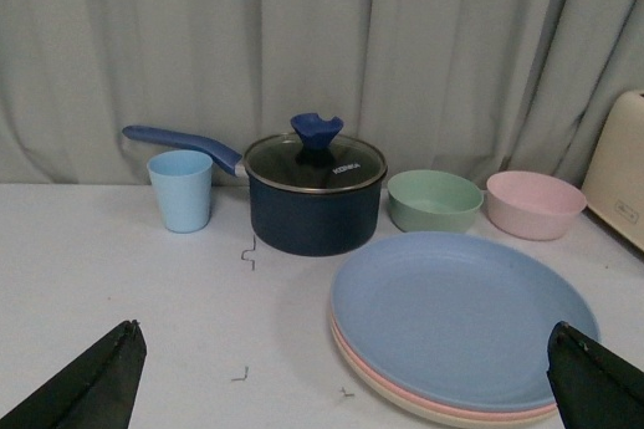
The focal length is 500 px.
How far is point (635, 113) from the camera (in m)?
0.589
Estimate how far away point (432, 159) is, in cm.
69.0
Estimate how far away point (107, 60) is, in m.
0.599
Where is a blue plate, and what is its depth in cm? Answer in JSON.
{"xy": [449, 313], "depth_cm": 47.4}
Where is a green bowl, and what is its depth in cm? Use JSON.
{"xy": [430, 200], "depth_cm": 67.8}
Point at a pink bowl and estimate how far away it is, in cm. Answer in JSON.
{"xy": [512, 207], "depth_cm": 60.7}
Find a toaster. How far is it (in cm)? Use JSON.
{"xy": [634, 188], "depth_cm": 58.9}
